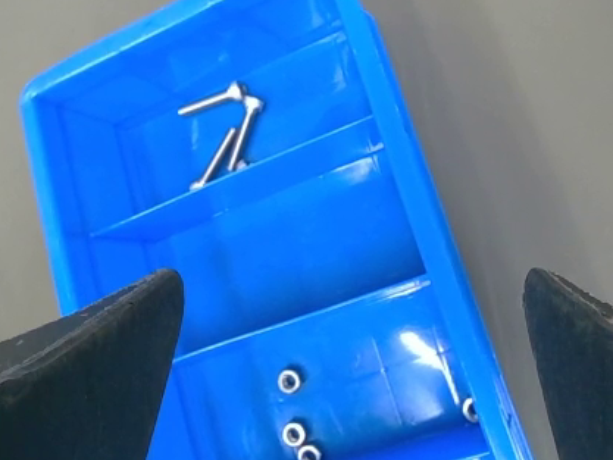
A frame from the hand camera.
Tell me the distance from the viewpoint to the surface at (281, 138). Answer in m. 0.361
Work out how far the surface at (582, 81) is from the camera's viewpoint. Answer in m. 0.299
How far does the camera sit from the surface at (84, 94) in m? 0.344
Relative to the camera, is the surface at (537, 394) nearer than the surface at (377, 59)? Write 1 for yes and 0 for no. 0
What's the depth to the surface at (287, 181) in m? 0.344
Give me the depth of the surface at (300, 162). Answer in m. 0.317
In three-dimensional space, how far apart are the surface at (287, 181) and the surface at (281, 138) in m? 0.033
